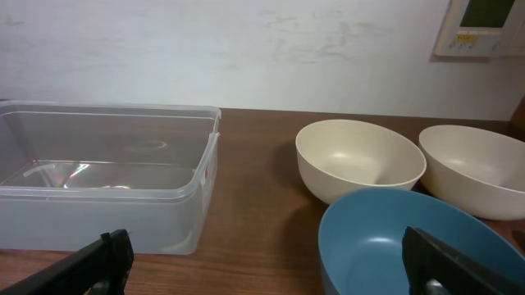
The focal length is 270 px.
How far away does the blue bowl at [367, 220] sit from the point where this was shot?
28.7 cm
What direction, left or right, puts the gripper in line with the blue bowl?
Right
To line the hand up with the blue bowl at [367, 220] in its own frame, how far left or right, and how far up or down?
Right by 11.5 cm and down by 12.1 cm
